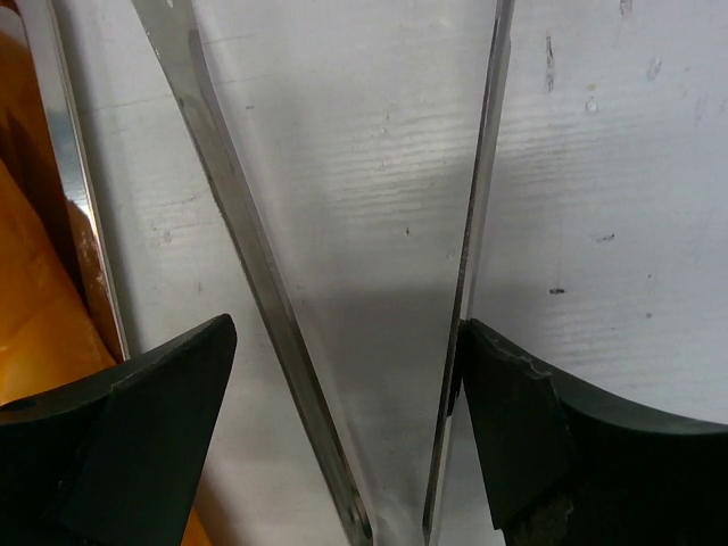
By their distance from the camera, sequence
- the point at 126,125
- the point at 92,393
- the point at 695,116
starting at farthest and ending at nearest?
1. the point at 126,125
2. the point at 695,116
3. the point at 92,393

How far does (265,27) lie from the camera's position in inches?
5.74

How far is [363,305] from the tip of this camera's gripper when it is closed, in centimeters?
1.2

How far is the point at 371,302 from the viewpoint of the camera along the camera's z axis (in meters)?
0.155

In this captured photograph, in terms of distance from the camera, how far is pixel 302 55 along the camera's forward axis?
0.145 metres

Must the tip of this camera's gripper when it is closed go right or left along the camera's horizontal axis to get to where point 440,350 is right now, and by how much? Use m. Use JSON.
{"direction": "right", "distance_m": 0.033}

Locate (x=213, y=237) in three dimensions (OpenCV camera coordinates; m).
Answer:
(-0.056, -0.016, 0.164)

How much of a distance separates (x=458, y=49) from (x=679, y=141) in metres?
0.070

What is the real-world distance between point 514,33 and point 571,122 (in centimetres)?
3.1

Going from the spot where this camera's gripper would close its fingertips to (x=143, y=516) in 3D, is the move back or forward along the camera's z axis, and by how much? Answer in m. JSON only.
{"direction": "back", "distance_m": 0.056}

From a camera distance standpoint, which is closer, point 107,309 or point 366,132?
point 366,132

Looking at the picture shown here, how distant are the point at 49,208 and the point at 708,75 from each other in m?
0.227

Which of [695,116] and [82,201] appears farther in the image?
[82,201]

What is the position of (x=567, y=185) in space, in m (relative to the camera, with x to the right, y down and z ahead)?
(0.062, -0.029, 0.136)

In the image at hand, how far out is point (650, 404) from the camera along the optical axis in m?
0.142

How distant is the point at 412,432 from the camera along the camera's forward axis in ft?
0.529

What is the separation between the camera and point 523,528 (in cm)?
9.4

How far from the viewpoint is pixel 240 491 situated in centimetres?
18.3

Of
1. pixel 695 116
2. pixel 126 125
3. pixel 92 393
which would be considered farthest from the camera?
pixel 126 125

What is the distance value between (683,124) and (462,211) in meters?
0.066

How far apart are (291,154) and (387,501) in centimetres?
13.3

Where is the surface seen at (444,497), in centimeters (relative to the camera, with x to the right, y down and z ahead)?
(2.9, 8.0, 16.3)

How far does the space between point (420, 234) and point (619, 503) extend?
99mm

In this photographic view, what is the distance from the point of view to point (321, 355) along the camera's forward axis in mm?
163

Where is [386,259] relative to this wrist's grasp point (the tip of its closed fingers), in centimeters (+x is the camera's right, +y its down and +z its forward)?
(1.4, -2.3, 0.2)

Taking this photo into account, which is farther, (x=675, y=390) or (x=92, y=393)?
(x=675, y=390)

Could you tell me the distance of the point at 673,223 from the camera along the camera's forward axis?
13.1 centimetres
